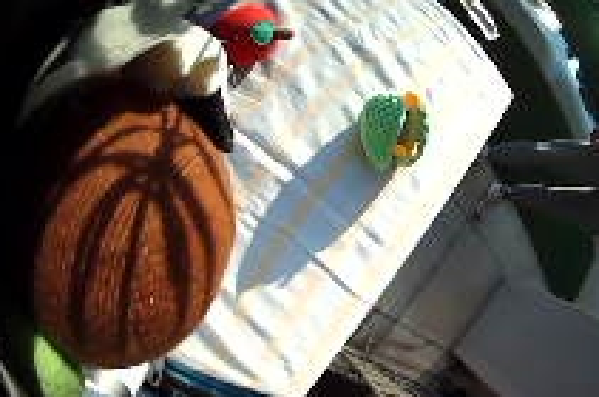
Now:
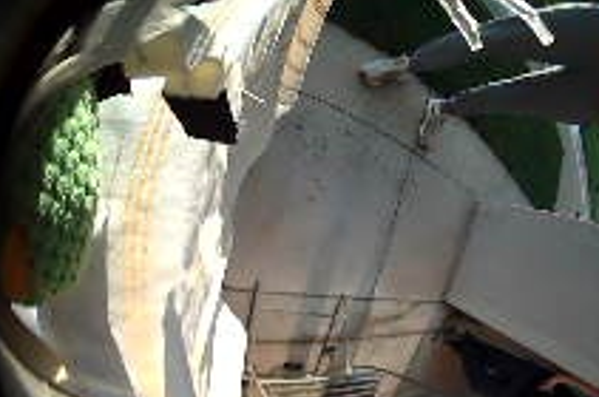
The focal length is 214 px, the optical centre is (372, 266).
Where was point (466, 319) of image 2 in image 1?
[465, 374]
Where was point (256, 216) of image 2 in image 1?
hidden
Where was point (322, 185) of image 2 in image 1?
hidden
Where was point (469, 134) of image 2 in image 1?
[515, 219]
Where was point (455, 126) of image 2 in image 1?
[506, 210]
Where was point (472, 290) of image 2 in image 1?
[478, 349]
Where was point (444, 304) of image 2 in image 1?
[450, 355]
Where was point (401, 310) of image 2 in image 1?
[415, 343]
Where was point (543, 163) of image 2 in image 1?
[572, 260]
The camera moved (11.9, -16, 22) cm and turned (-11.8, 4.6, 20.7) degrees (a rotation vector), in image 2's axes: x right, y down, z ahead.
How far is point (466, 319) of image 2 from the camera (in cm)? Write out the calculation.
In image 1: (465, 374)
Lens distortion: too large to triangulate
Depth ≈ 164.0 cm
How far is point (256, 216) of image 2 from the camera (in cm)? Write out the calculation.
In image 1: hidden, so can't triangulate
Depth ≈ 72.9 cm
